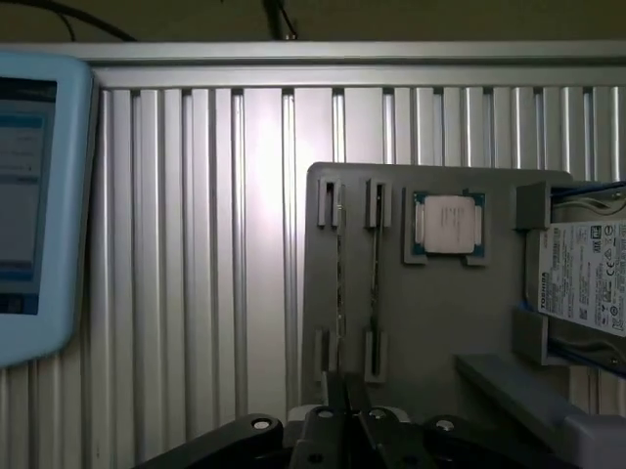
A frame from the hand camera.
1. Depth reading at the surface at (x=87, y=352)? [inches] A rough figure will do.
12 in
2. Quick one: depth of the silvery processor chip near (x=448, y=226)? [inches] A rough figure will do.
11 in
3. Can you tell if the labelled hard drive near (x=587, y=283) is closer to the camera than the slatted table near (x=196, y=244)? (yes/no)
Yes
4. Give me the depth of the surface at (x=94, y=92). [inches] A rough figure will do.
11 in
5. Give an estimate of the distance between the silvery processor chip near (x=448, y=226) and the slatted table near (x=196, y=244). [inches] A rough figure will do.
8 in
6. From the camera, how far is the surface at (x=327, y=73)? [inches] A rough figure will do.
12 in
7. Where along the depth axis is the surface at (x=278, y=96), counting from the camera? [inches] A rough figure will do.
12 in
